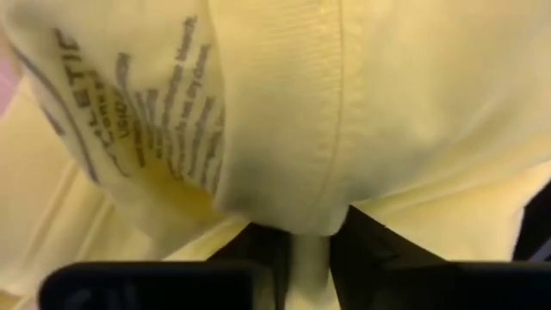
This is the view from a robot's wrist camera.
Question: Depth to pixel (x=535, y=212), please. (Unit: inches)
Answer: It's 4.9 inches away.

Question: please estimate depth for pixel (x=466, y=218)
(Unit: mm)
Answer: 109 millimeters from the camera.

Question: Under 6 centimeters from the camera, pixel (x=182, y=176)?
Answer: no

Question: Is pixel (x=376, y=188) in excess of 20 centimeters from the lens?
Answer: no

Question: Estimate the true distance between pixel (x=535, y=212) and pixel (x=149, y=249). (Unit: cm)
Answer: About 16.8 centimeters, straight-line.

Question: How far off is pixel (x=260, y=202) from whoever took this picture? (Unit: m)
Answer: 0.085 meters, roughly.

